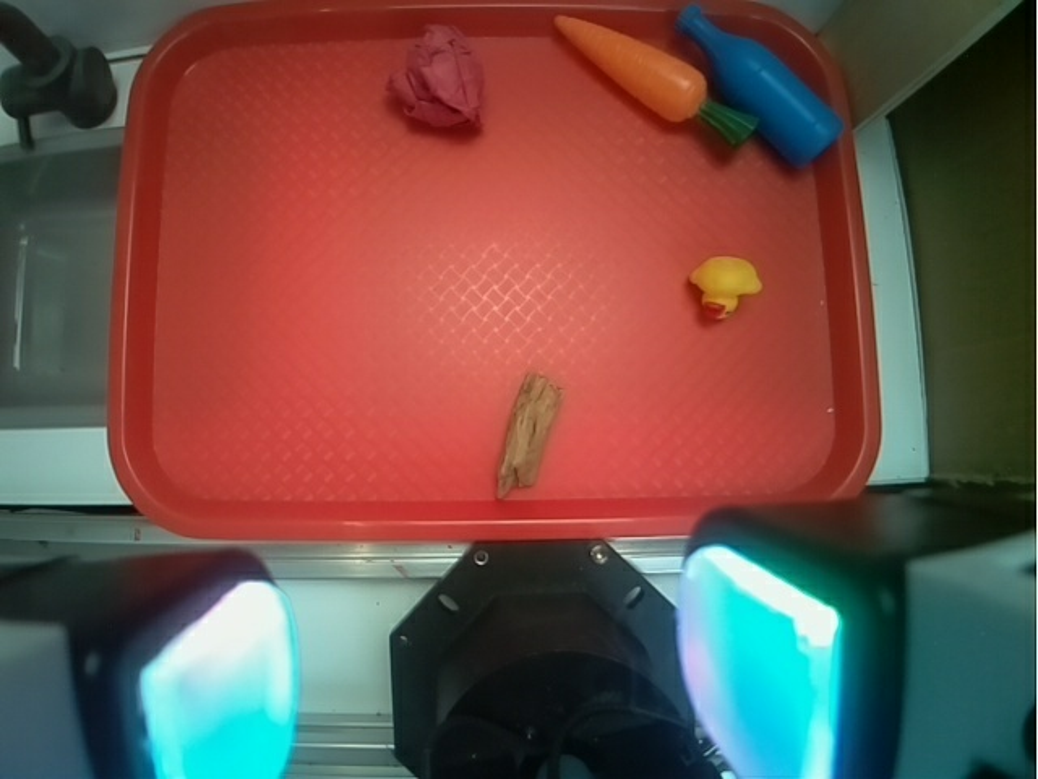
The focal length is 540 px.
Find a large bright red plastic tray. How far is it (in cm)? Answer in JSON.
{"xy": [323, 323], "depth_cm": 29.1}
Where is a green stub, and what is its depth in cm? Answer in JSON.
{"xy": [729, 122], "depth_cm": 28.3}
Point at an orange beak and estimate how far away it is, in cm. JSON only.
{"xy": [717, 309], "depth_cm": 28.5}
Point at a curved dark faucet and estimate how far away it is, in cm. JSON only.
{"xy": [49, 80], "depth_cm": 27.4}
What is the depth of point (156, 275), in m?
0.293
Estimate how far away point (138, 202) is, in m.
0.284
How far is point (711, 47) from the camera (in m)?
0.282
